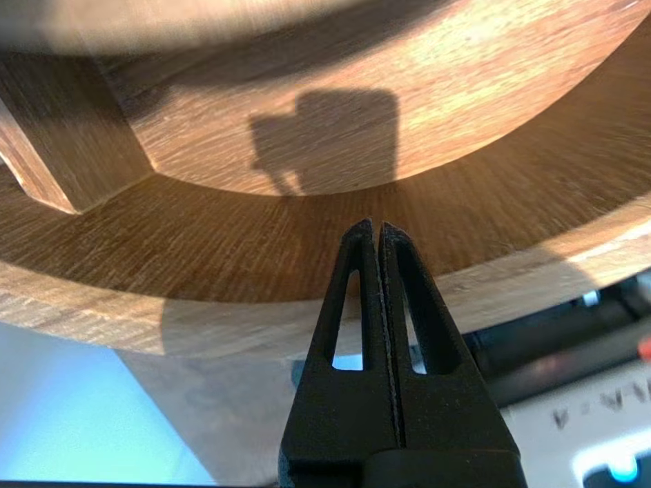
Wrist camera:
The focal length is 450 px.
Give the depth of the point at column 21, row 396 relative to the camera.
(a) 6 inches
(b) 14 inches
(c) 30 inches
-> c
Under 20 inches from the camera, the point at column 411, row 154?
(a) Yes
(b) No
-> a
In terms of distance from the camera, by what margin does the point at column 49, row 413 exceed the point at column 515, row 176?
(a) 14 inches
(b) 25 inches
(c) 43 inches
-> b
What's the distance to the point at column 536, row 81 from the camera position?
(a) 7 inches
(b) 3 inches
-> a
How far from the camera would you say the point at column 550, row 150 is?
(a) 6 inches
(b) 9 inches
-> a
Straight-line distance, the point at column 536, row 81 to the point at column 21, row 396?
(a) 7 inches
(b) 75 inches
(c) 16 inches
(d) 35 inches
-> d
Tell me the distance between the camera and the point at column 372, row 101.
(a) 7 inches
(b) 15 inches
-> a
